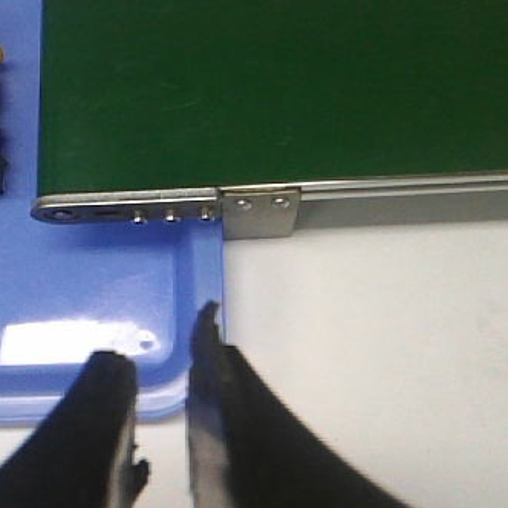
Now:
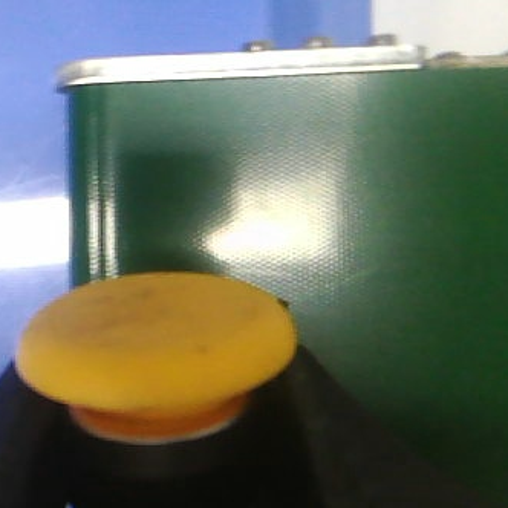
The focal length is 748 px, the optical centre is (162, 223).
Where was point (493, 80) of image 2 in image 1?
out of view
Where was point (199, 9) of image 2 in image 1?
out of view
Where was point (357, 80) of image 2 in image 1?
out of view
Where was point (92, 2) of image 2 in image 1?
out of view
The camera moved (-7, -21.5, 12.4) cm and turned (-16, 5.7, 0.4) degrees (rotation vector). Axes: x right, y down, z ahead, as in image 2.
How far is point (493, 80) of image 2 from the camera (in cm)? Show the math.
Match in image 1: out of view, so can't triangulate
Estimated depth ≈ 16.8 cm
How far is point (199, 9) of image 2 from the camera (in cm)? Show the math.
Match in image 1: out of view, so can't triangulate
Estimated depth ≈ 23.6 cm
